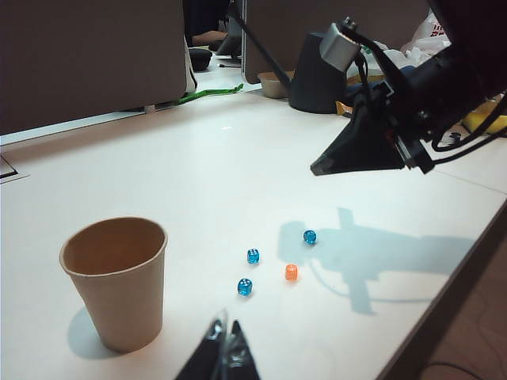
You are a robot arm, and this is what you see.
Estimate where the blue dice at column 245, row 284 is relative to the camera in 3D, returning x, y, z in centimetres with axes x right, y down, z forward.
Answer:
(-1.4, 9.3, 35.7)
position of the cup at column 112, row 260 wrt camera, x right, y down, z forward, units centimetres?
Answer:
(-12.7, 6.0, 31.1)
